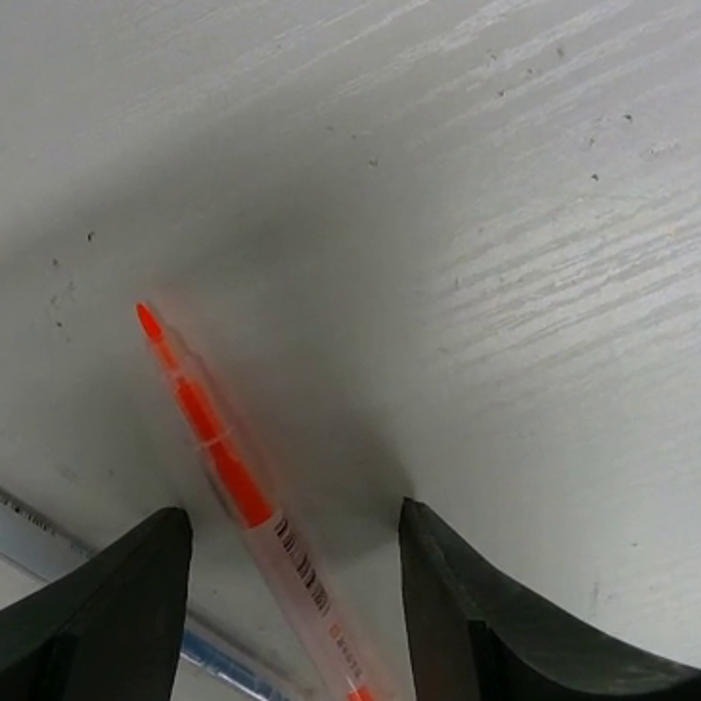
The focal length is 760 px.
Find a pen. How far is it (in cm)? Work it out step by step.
Location: (276, 546)
Endpoints: (256, 565), (303, 539)
Size in pixels = sqrt((303 - 256)**2 + (565 - 539)**2) = 54 px
Real size ~ 1.1 cm
Depth = focal length * real size / size in pixels = 760 * 1.1 / 54 = 15.5 cm
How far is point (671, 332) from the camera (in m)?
0.133
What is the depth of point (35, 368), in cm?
13.4
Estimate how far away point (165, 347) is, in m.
0.132
